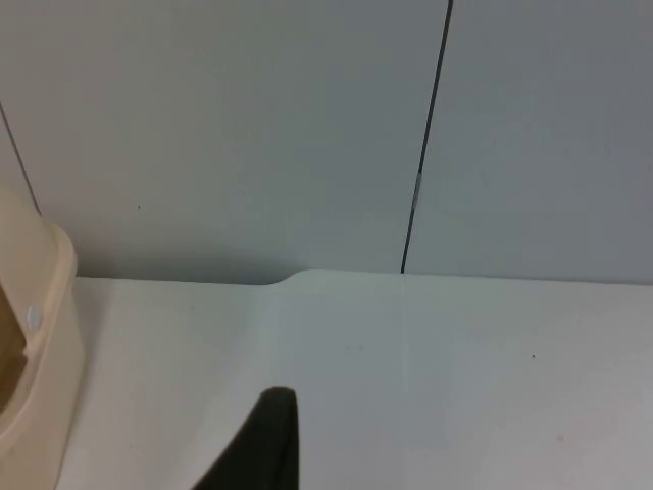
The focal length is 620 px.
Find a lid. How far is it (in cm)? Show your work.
Position in the image: (28, 245)
Endpoints: (28, 205), (28, 336)
Apparent size = 336 - 205 = 131 px
Physical size ~ 10.3 cm
Depth = focal length * physical size / apparent size = 620 * 10.3 / 131 = 48.7 cm
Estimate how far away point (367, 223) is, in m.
0.660
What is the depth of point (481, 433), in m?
0.570
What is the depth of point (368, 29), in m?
0.502
